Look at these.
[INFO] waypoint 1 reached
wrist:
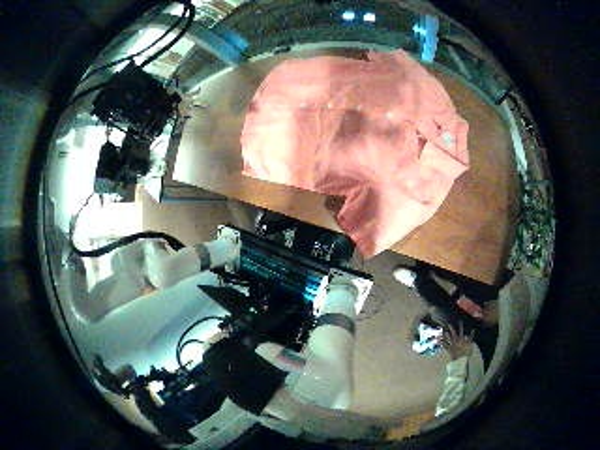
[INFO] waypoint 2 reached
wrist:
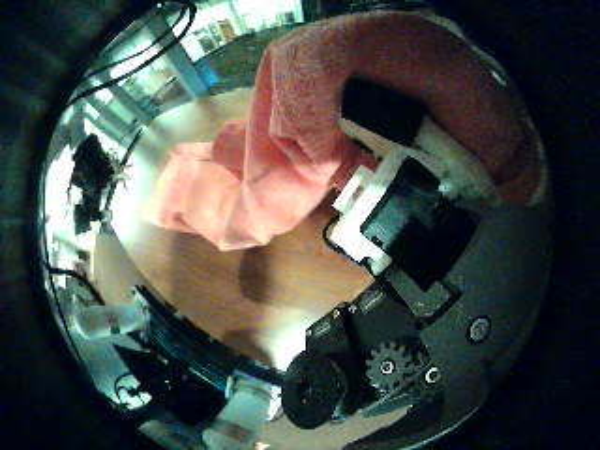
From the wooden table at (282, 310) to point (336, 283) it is 9 cm.
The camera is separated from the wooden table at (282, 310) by 19 cm.
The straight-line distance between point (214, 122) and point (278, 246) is 39 cm.
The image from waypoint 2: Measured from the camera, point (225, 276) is 21 cm away.
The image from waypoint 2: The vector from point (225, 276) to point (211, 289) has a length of 4 cm.
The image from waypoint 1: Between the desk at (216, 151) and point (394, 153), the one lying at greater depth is the desk at (216, 151).
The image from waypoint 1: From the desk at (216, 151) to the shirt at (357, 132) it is 49 cm.
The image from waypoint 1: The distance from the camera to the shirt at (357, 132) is 28 cm.
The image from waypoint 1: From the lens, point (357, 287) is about 36 cm away.
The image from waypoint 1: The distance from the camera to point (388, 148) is 26 cm.
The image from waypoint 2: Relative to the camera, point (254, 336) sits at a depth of 18 cm.
